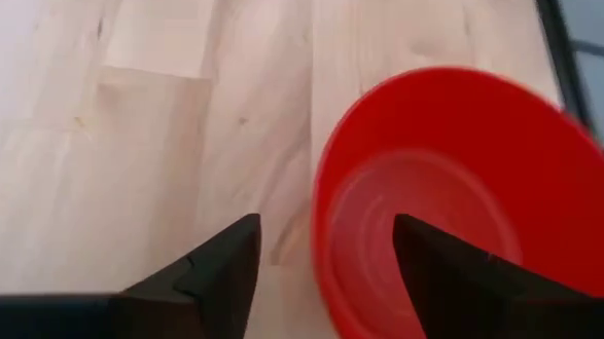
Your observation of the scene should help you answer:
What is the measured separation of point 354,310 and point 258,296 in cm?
3.9

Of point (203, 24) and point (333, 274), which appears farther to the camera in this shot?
point (203, 24)

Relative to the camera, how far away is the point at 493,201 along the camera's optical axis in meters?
0.16

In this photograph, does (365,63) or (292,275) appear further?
(365,63)

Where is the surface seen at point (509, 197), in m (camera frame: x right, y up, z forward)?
(0.096, -0.013, 0.153)

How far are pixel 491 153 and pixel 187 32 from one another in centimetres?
15.3

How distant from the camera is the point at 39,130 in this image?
128 mm

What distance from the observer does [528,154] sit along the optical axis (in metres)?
0.14

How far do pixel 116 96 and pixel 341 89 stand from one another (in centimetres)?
10.4

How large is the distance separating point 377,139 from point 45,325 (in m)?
0.14

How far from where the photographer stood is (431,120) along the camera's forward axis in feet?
0.49

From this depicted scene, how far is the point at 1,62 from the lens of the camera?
0.436 feet

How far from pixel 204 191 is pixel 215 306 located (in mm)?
77

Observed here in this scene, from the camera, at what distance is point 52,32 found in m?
0.14

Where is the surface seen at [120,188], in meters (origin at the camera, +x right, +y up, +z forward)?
(-0.071, -0.007, 0.128)

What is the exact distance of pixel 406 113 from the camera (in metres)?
0.15

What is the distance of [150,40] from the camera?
0.15m

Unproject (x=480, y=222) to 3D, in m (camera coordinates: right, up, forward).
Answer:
(0.085, -0.025, 0.158)

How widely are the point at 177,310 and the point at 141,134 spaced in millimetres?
106

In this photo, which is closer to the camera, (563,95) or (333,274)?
(333,274)

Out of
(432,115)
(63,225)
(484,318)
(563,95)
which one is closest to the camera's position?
(484,318)

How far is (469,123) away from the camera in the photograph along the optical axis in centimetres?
14.7

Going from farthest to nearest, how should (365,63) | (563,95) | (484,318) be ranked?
(563,95)
(365,63)
(484,318)
